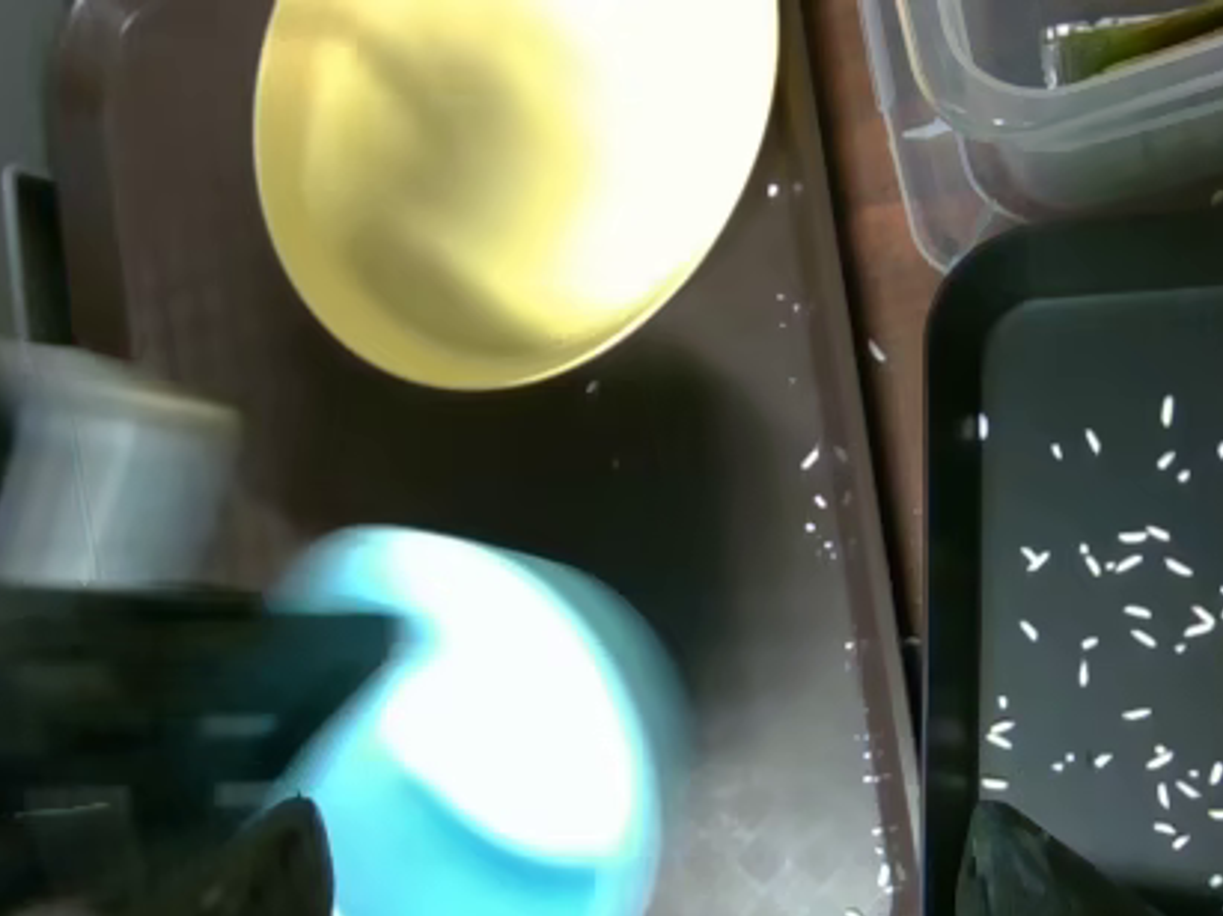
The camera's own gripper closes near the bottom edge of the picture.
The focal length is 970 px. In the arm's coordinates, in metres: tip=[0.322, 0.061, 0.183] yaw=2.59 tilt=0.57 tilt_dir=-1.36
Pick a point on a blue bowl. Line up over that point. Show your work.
Blue bowl: pixel (480, 774)
Where the gripper would land: (912, 643)
Gap right in the image ~ -0.114 m
Gap up in the image ~ -0.041 m
Image right, in the arm's axes = (cos(yaw), sin(yaw)) = (cos(2.59), sin(2.59)) = (-0.852, 0.524)
Image up, in the arm's axes = (-sin(yaw), cos(yaw)) = (-0.524, -0.852)
Move = gap right * image right + gap up * image up = -0.114 * (-0.852, 0.524) + (-0.041) * (-0.524, -0.852) = (0.119, -0.025) m
Target = tip + move = (0.322, 0.061) + (0.119, -0.025) = (0.441, 0.036) m
Length of the move = sqrt(0.119**2 + (-0.025)**2) = 0.122 m
Lined up already (within 0.02 m)? 0.122 >= 0.02, so no
